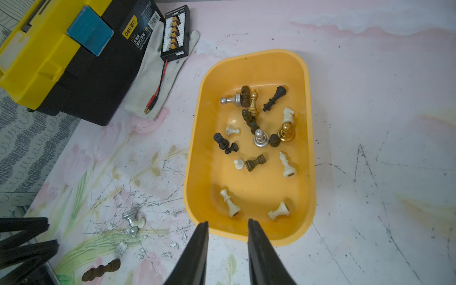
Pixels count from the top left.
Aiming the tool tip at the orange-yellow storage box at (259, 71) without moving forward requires 5.6 cm to the right and 6.2 cm up.
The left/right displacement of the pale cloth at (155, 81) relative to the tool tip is 17.5 cm to the left.
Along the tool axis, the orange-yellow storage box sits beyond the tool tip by 23.3 cm.
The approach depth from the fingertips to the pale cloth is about 34.8 cm.
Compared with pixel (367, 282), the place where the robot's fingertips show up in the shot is higher.
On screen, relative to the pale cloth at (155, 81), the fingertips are lower.
